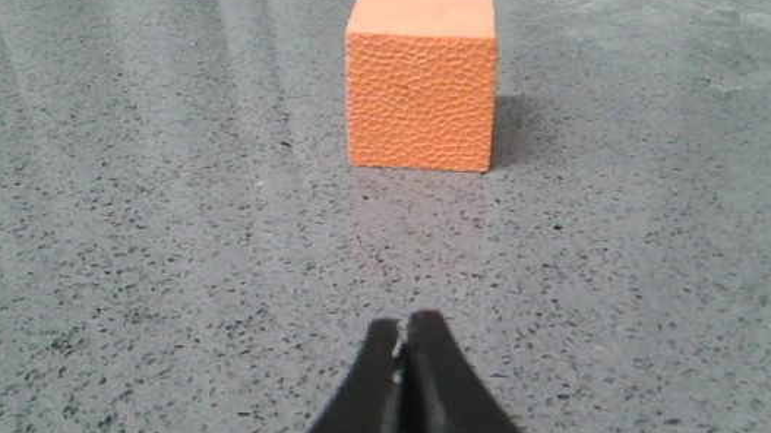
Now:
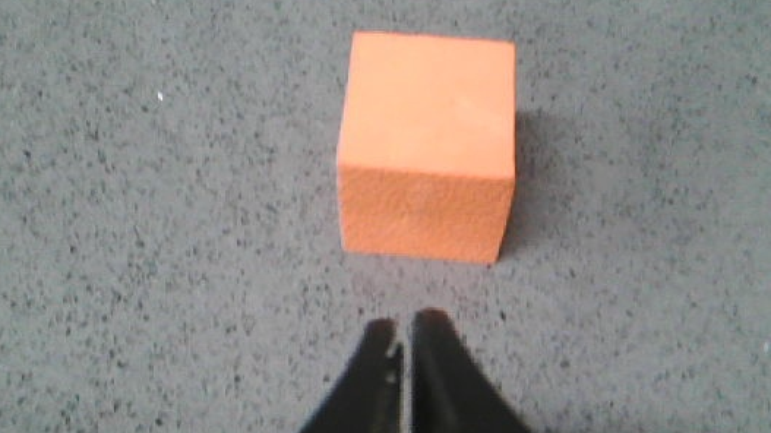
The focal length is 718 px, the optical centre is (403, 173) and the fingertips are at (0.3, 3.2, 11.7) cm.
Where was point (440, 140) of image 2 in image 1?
[432, 23]
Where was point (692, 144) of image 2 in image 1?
[659, 110]
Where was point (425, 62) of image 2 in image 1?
out of view
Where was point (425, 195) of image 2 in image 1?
[421, 70]
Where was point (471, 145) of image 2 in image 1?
[459, 25]
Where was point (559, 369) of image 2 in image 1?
[553, 230]
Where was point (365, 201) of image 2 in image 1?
[370, 82]
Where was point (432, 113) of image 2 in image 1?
[426, 13]
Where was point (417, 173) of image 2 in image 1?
[414, 37]
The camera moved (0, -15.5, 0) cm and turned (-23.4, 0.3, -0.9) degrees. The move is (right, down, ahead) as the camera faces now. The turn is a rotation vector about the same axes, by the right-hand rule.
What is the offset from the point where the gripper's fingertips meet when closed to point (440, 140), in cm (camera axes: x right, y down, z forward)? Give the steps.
Same point in image 1: (432, 23)
Lens distortion: small
Without the rotation = (432, 23) rotated by (23.4, -0.3, 0.9) degrees = (439, -333)
Parallax in y = -333 − 140 = -473 px
Pixels from centre = -333 − 173 = -506 px
Depth = (focal length × move down − pixels from centre × move ahead) ÷ parallax = (718 × (-15.5) − (-506) × 0) ÷ (-473) = (-11129 − 0) ÷ (-473) = -11129 ÷ (-473) = 23.5 cm
Right of the camera = (x − centre x) × depth ÷ focal length = (440 − 403) × 23.5 ÷ 718 = 1.2 cm
Down from the camera = (y − centre y) × depth ÷ focal length = (140 − 173) × 23.5 ÷ 718 = -1.1 cm
Offset = (right, down, depth) − fingertips = (1.2, -1.1, 23.5) − (0.3, 3.2, 11.7) = (0.9, -4.3, 11.8) cm
Between the fingers? no
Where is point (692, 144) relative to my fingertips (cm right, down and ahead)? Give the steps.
Same point in image 1: (659, 110)
Lens distortion: small
Without the rotation = (659, 110) rotated by (23.4, -0.3, 0.9) degrees = (692, -210)
Parallax in y = -210 − 144 = -354 px
Pixels from centre = -210 − 173 = -383 px
Depth = (focal length × move down − pixels from centre × move ahead) ÷ parallax = (718 × (-15.5) − (-383) × 0) ÷ (-354) = (-11129 − 0) ÷ (-354) = -11129 ÷ (-354) = 31.4 cm
Right of the camera = (x − centre x) × depth ÷ focal length = (692 − 403) × 31.4 ÷ 718 = 12.6 cm
Down from the camera = (y − centre y) × depth ÷ focal length = (144 − 173) × 31.4 ÷ 718 = -1.3 cm
Offset = (right, down, depth) − fingertips = (12.6, -1.3, 31.4) − (0.3, 3.2, 11.7) = (12.3, -4.5, 19.7) cm
Between the fingers? no
